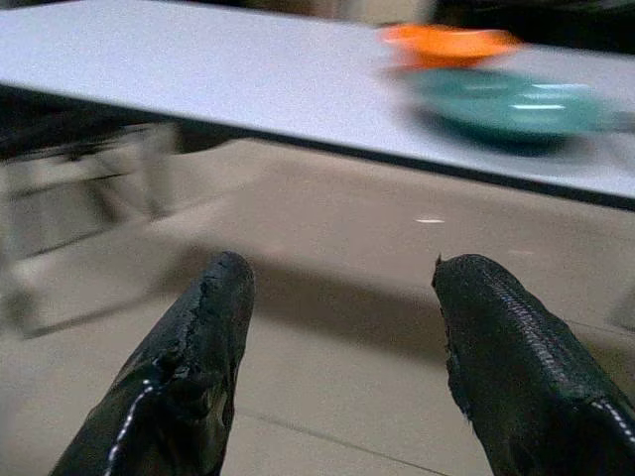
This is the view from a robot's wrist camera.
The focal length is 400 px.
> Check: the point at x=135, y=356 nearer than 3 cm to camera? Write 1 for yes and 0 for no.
0
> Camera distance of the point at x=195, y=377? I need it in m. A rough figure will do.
0.06 m
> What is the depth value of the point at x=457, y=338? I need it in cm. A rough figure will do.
8 cm
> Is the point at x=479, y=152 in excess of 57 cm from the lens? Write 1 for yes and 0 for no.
0
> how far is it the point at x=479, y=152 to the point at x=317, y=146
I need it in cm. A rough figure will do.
15 cm
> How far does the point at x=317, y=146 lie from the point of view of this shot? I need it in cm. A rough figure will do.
39 cm
